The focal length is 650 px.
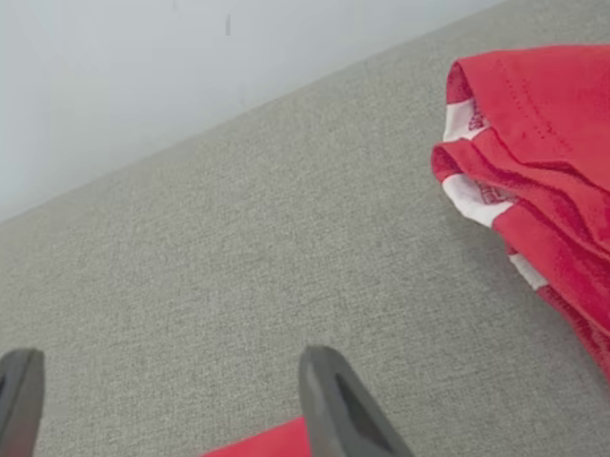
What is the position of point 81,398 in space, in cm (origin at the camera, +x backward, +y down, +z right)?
(-29.8, 8.3, -10.9)

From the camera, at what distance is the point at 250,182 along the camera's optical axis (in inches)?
14.81

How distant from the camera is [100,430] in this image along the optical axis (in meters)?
0.280

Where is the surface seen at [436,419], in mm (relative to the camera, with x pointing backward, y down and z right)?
(-238, 69, 47)

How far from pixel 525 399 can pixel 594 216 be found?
0.227 ft

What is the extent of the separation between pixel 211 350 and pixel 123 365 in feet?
0.160

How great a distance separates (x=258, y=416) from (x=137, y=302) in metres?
0.108

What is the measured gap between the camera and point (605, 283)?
0.671 feet

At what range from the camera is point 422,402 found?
0.244m

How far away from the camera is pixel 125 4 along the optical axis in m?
0.531

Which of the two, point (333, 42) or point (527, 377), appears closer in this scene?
point (527, 377)

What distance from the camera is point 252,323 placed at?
0.294 meters

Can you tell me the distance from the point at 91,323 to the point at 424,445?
7.40 inches

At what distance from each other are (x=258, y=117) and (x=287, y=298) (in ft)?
0.587

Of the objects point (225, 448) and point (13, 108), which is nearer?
point (225, 448)

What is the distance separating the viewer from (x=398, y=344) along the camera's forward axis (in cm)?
26.3

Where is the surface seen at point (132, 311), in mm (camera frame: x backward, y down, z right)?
(-328, 43, -90)

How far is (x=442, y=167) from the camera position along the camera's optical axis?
27.0 centimetres

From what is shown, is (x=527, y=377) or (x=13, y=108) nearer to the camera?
(x=527, y=377)

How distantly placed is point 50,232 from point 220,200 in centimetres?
13.7

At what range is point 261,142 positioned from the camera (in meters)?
0.406
